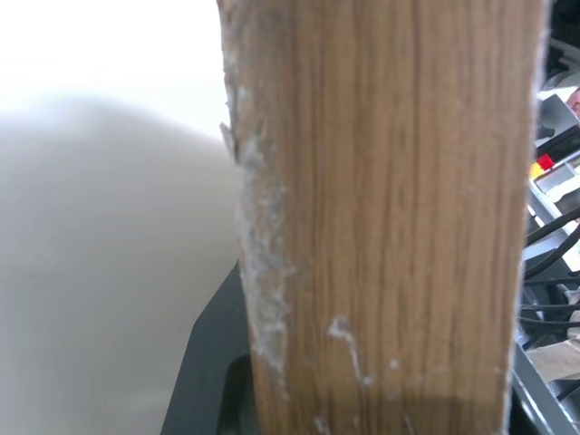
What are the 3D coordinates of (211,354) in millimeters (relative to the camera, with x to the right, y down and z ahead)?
(-15, 27, 69)

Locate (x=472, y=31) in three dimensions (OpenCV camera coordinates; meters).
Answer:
(0.024, -0.024, 0.046)

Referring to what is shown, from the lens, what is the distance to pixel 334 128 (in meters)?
0.051

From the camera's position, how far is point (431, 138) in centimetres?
5.0

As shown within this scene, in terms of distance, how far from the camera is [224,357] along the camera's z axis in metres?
0.069

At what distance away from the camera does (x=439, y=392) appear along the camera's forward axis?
0.060m

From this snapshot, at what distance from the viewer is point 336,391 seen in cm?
6.2

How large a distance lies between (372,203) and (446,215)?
1.1cm

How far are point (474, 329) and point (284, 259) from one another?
0.106 ft

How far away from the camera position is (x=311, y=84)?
50 mm

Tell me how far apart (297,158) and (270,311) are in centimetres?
2.6

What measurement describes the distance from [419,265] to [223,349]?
0.133ft

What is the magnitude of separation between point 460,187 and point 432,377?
3.2cm

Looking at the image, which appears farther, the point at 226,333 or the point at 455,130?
the point at 226,333

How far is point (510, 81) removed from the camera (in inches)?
1.86

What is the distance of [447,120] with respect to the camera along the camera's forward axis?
4.9 cm

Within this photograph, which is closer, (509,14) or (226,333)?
(509,14)

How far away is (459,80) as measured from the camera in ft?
0.156

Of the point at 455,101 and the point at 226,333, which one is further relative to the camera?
the point at 226,333

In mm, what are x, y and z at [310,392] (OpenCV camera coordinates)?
(4, 31, 63)
